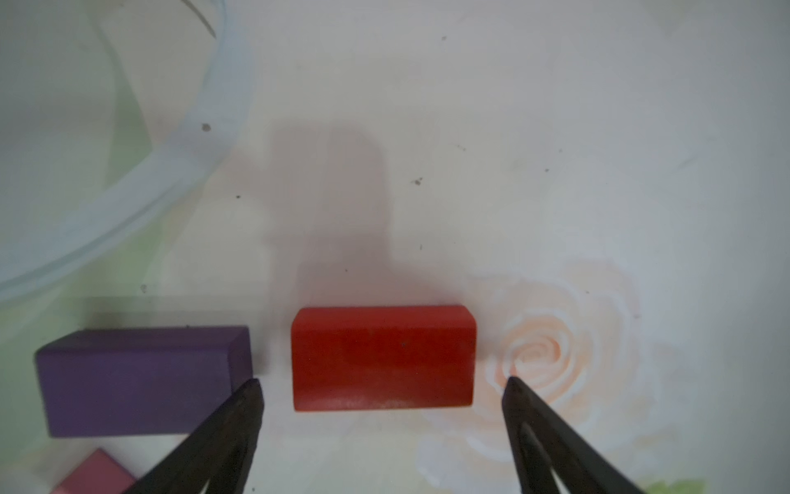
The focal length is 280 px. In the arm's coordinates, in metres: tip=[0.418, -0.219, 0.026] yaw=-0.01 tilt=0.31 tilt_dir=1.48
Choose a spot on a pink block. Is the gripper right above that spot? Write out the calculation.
Pink block: pixel (100, 476)
Spot straight below the gripper: (386, 395)
Error right in the image: about -0.112 m
Error up in the image: about -0.037 m
Image right, in the arm's axes = (cos(yaw), sin(yaw)) = (cos(-0.01), sin(-0.01)) = (1.000, -0.010)
Image up, in the arm's axes = (-sin(yaw), cos(yaw)) = (0.010, 1.000)
Move = error right * image right + error up * image up = -0.112 * (1.000, -0.010) + (-0.037) * (0.010, 1.000) = (-0.112, -0.036) m
New position = tip + move = (0.418, -0.219) + (-0.112, -0.036) = (0.306, -0.255) m
Distance to move = sqrt((-0.112)^2 + (-0.036)^2) = 0.118 m
Lined up (within 0.02 m)? 0.118 >= 0.02, so no
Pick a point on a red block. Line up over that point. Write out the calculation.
Red block: pixel (371, 357)
Spot straight below the gripper: (386, 395)
Error right in the image: about -0.005 m
Error up in the image: about 0.014 m
Image right, in the arm's axes = (cos(yaw), sin(yaw)) = (cos(-0.01), sin(-0.01)) = (1.000, -0.010)
Image up, in the arm's axes = (-sin(yaw), cos(yaw)) = (0.010, 1.000)
Move = error right * image right + error up * image up = -0.005 * (1.000, -0.010) + 0.014 * (0.010, 1.000) = (-0.005, 0.014) m
New position = tip + move = (0.418, -0.219) + (-0.005, 0.014) = (0.413, -0.205) m
Distance to move = sqrt((-0.005)^2 + 0.014^2) = 0.015 m
Lined up already (within 0.02 m)? 0.015 < 0.02, so yes
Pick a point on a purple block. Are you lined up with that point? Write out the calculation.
Purple block: pixel (124, 381)
Spot straight below the gripper: (386, 395)
Error right in the image: about -0.087 m
Error up in the image: about 0.007 m
Image right, in the arm's axes = (cos(yaw), sin(yaw)) = (cos(-0.01), sin(-0.01)) = (1.000, -0.010)
Image up, in the arm's axes = (-sin(yaw), cos(yaw)) = (0.010, 1.000)
Move = error right * image right + error up * image up = -0.087 * (1.000, -0.010) + 0.007 * (0.010, 1.000) = (-0.087, 0.008) m
New position = tip + move = (0.418, -0.219) + (-0.087, 0.008) = (0.331, -0.211) m
Distance to move = sqrt((-0.087)^2 + 0.008^2) = 0.087 m
Lined up (within 0.02 m)? 0.087 >= 0.02, so no
